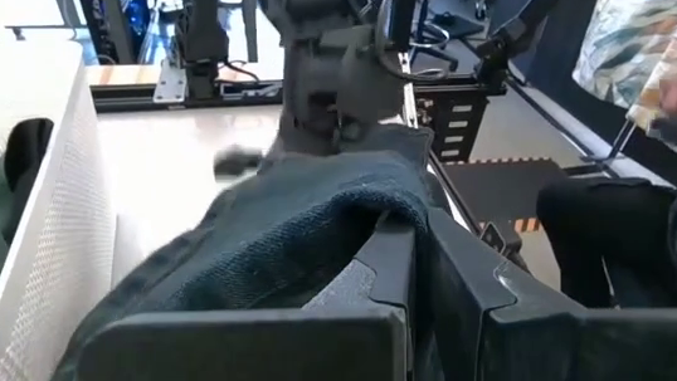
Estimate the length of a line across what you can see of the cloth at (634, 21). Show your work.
True span: about 38.2 cm
Edges: (596, 9), (673, 33)
Span in the image = sqrt((673 - 596)^2 + (33 - 9)^2) = 81 px
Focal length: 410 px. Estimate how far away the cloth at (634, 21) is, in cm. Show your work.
Distance = focal length * true span / span in the image = 410 * 38.2 / 81 = 193.4 cm
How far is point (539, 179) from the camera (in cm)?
202.3
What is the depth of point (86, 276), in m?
0.340
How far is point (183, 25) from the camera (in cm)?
65.7
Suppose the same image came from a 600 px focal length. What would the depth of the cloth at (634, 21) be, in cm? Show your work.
Distance = focal length * true span / span in the image = 600 * 38.2 / 81 = 283.0 cm
